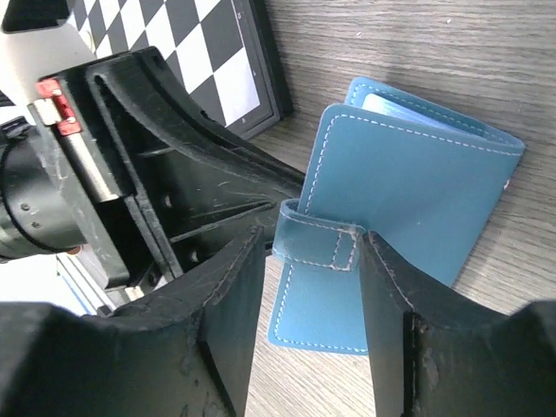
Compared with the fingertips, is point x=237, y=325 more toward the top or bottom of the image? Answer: bottom
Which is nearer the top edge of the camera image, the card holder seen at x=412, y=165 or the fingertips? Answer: the card holder seen at x=412, y=165
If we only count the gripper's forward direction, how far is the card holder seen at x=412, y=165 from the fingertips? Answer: 18 millimeters
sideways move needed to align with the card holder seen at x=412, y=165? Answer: 37 millimeters right
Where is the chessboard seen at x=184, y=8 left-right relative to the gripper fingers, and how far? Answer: 88 millimeters left
